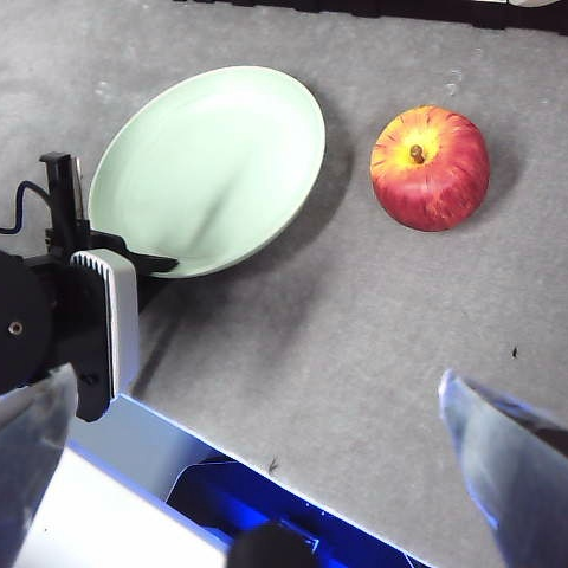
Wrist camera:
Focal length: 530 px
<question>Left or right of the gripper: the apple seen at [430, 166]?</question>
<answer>right</answer>
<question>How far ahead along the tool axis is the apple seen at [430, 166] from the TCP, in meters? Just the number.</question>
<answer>0.196</answer>
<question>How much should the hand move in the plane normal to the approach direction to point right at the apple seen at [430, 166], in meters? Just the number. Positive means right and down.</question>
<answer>(0.097, -0.023)</answer>
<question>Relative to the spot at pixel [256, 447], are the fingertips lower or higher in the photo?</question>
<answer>higher</answer>
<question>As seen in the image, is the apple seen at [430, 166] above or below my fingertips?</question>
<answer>above</answer>
